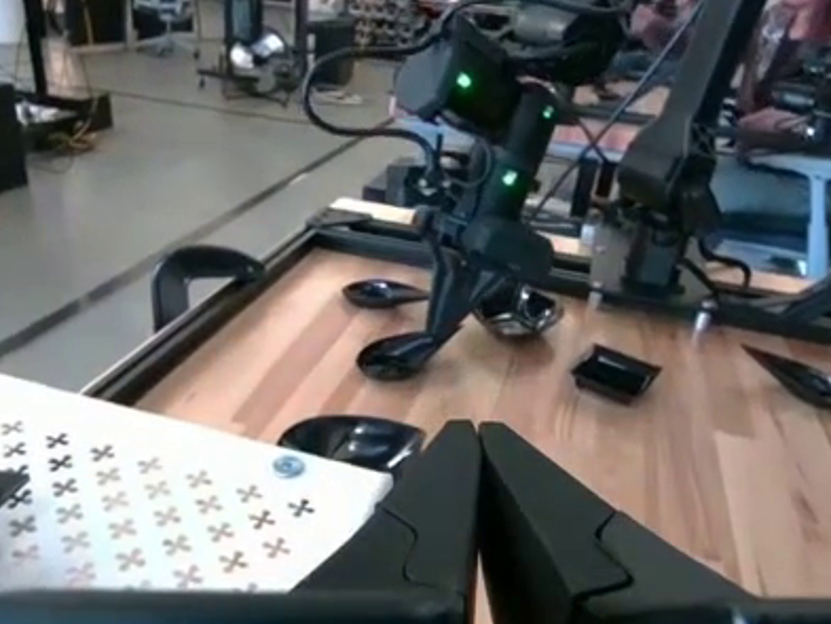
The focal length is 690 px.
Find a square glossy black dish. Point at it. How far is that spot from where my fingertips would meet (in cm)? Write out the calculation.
Where the fingertips would meet: at (486, 459), depth ≈ 11.0 cm
Square glossy black dish: at (614, 375), depth ≈ 56.9 cm
Forward = object depth − fingertip depth = 56.9 − 11.0 = 45.9 cm
Right of the fingertips ≈ 14.8 cm
Down from the fingertips ≈ 1.1 cm
Straight-line distance = √(forward² + right² + down²) = √(45.9² + 14.8² + 1.1²) = 48.2 cm
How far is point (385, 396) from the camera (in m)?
0.528
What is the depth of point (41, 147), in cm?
407.5
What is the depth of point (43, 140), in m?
4.102
